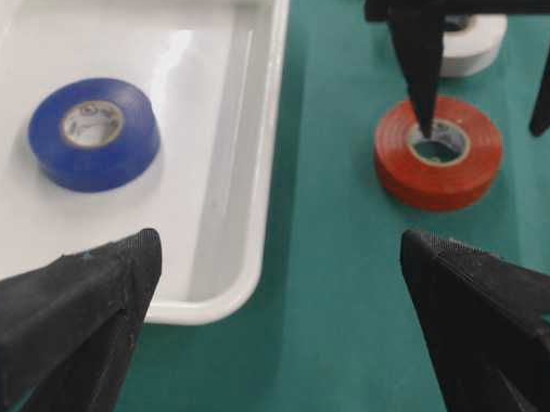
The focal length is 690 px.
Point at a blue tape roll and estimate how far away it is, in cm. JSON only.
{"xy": [92, 130], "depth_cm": 42.3}
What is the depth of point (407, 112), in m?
0.417
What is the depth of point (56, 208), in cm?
40.5
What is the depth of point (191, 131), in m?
0.435
